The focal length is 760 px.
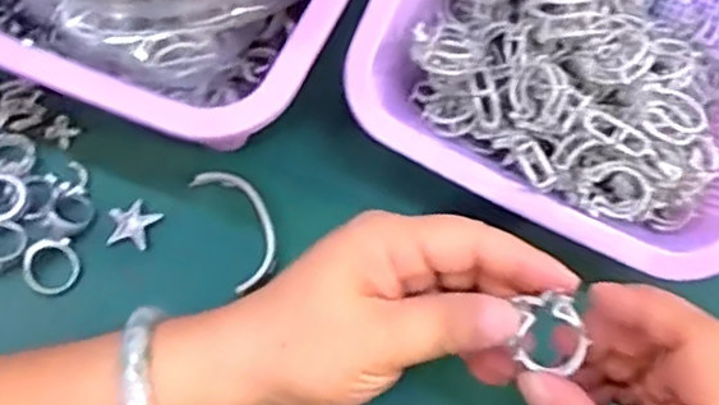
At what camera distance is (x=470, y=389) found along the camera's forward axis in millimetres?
346

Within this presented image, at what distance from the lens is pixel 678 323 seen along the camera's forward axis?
0.24 m

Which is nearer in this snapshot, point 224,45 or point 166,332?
point 166,332

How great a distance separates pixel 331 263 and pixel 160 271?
0.12 meters

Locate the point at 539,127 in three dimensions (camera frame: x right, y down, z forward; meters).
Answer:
(0.078, -0.033, 0.331)

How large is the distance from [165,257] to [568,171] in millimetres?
190

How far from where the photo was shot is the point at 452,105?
365 mm

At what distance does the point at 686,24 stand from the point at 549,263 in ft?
0.55

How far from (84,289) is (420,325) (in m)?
0.17

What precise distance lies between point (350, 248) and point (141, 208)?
0.14 meters

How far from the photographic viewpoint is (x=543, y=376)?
26.1cm

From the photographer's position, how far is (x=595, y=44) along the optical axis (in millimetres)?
341

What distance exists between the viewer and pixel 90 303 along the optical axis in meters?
0.35

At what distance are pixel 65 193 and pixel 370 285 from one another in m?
0.18

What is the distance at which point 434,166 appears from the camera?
33.9 cm

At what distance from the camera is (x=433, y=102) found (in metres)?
0.36

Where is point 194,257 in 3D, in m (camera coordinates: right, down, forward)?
(-0.079, 0.026, 0.367)

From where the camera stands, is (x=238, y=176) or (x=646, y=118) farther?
(x=238, y=176)

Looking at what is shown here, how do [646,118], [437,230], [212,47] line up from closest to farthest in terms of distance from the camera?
[437,230], [646,118], [212,47]

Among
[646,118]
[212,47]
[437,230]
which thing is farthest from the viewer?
[212,47]

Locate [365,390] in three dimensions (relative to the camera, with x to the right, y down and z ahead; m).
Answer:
(0.002, 0.066, 0.269)

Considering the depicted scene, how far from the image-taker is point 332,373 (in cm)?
26.4

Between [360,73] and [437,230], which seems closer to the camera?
[437,230]
